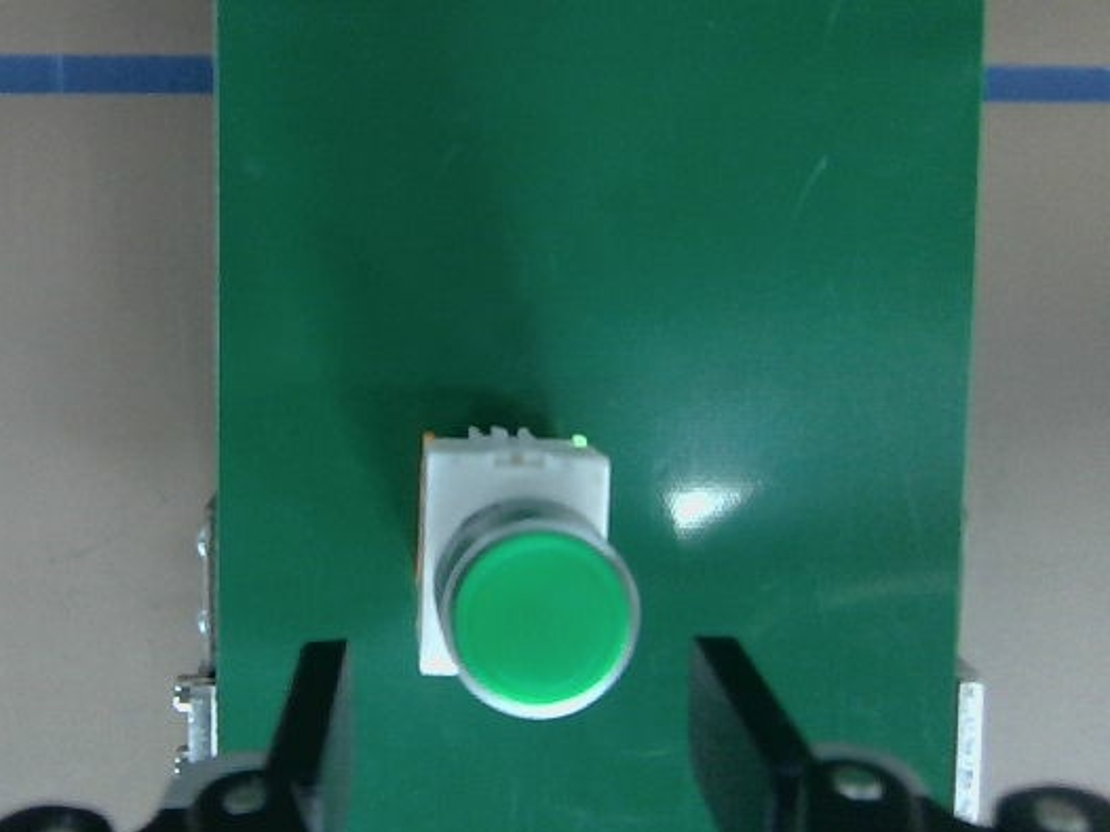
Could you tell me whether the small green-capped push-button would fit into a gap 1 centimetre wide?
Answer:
No.
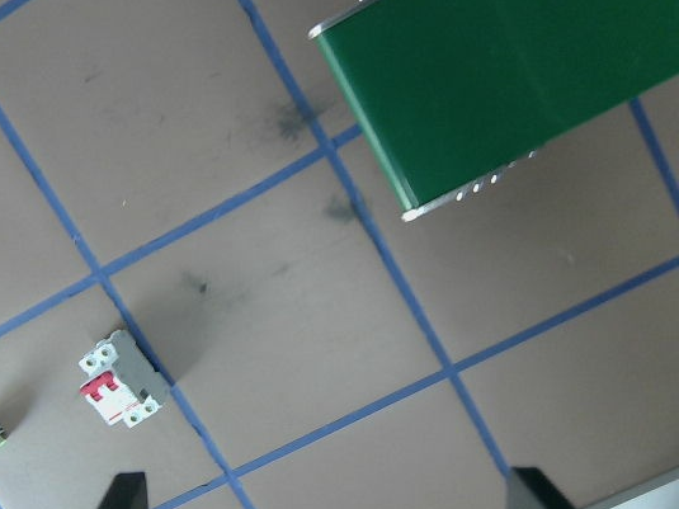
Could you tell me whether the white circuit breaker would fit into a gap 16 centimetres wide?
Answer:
Yes.
